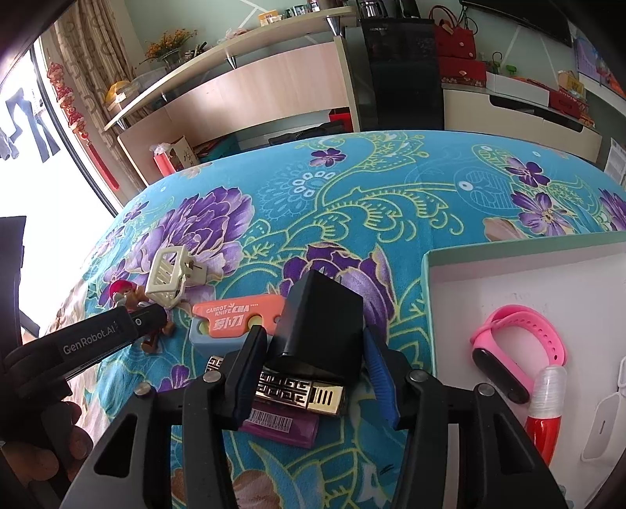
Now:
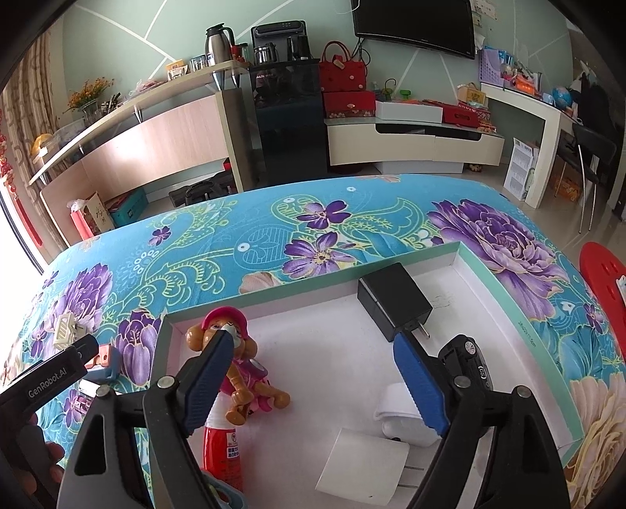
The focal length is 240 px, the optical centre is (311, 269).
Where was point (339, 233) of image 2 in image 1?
[550, 195]
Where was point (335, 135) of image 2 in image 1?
[450, 100]
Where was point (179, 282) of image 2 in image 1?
[390, 213]
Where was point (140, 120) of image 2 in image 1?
[233, 66]
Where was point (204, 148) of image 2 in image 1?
[308, 97]
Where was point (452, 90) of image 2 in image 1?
[553, 75]
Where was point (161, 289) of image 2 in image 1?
[359, 218]
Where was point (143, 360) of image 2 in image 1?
hidden
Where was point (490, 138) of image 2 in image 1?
[590, 133]
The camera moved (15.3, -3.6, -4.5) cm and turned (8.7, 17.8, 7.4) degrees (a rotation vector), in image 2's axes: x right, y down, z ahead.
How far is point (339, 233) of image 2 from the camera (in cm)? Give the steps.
Same point in image 1: (550, 195)
Lens distortion: too large to triangulate
Estimated depth ≈ 27.5 cm
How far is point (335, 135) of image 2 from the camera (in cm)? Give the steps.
Same point in image 1: (450, 100)
Lens distortion: too large to triangulate
Estimated depth ≈ 108.7 cm
